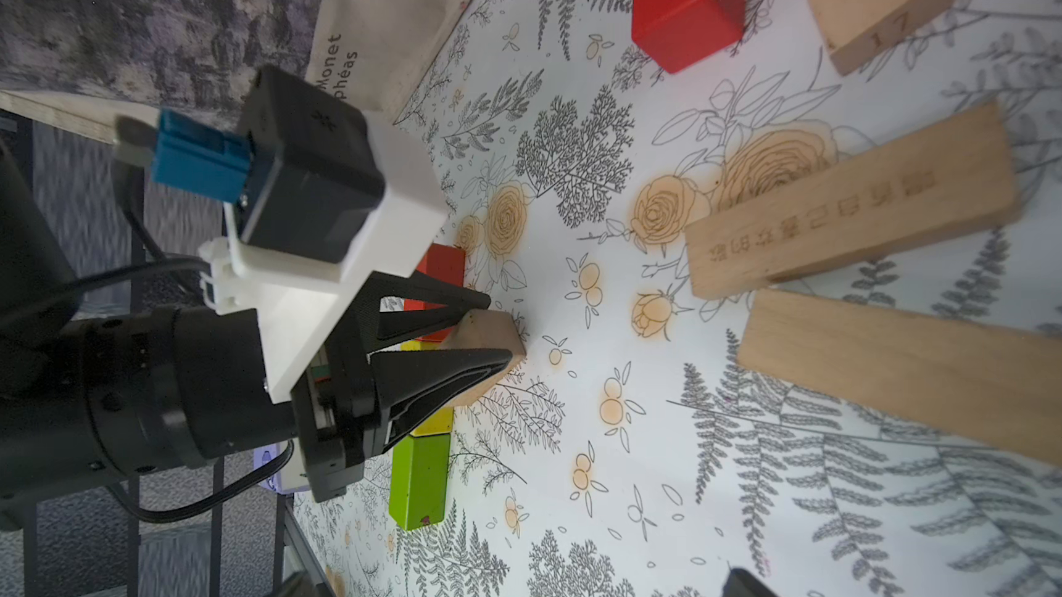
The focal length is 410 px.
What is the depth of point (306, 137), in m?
0.09
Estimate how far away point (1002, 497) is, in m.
0.10
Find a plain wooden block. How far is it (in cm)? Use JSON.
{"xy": [999, 385], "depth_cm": 9.2}
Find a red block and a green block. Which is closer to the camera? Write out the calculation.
Red block: pixel (687, 18), depth ≈ 14.1 cm
Green block: pixel (419, 454), depth ≈ 28.2 cm
Comparison: 14.1 < 28.2
Closer to the camera: red block
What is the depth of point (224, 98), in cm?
29.7
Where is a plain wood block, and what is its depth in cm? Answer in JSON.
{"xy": [867, 15], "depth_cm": 11.1}
